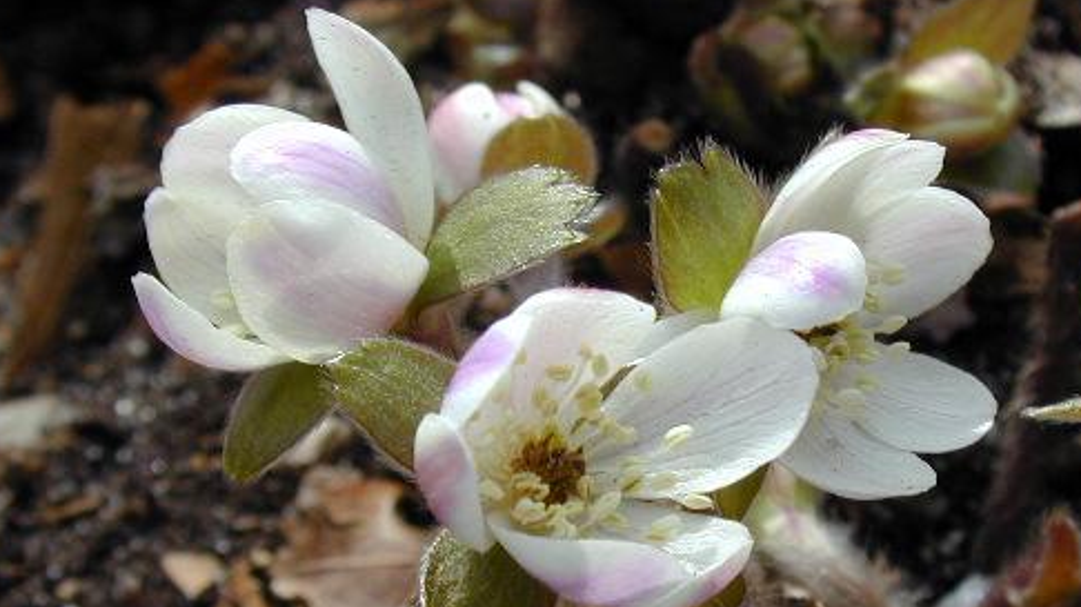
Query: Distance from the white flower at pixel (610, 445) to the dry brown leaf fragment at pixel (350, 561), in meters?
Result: 0.06 metres
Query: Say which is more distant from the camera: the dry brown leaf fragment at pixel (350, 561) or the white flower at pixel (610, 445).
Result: the dry brown leaf fragment
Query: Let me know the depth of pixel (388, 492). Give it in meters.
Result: 0.20 metres
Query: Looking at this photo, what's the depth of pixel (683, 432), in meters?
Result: 0.13 metres
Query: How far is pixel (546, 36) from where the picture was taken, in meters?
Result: 0.21 metres
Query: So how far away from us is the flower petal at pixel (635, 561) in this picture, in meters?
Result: 0.13 metres
